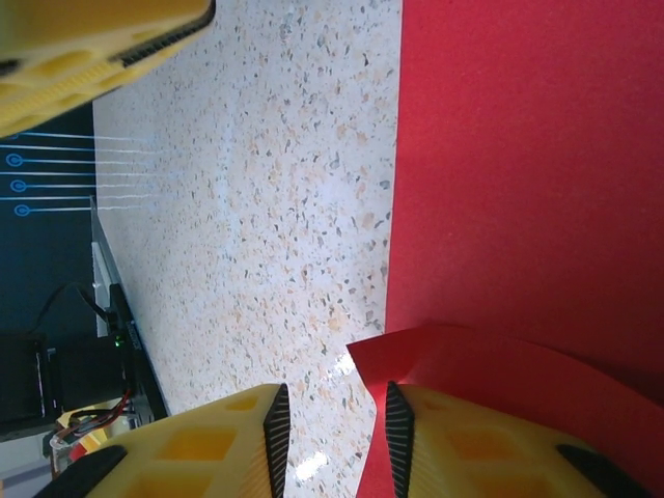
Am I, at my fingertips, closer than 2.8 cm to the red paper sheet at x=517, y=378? No
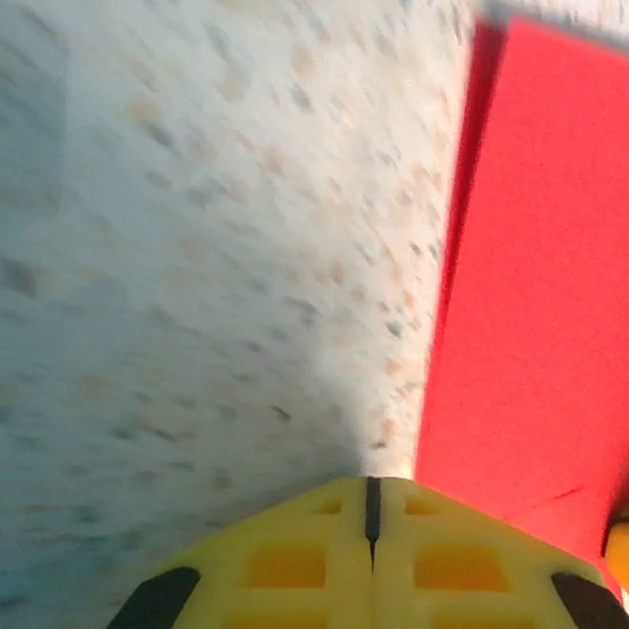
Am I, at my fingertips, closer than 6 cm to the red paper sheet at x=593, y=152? No
